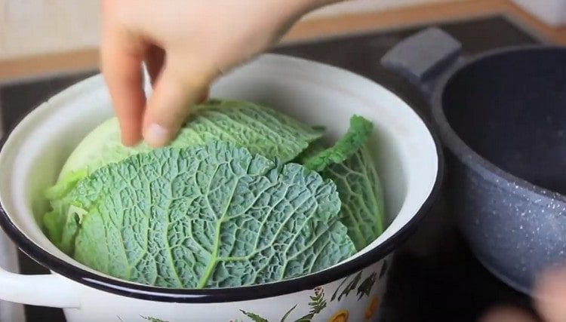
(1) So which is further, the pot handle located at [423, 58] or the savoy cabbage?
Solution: It would be the pot handle.
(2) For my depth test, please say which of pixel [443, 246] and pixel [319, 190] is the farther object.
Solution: Pixel [443, 246] is further.
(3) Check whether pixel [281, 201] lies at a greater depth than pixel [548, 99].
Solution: No
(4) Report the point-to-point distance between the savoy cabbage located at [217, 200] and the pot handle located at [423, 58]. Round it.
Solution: ~21 centimeters
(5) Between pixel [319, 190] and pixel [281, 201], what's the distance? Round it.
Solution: About 2 centimeters, straight-line.
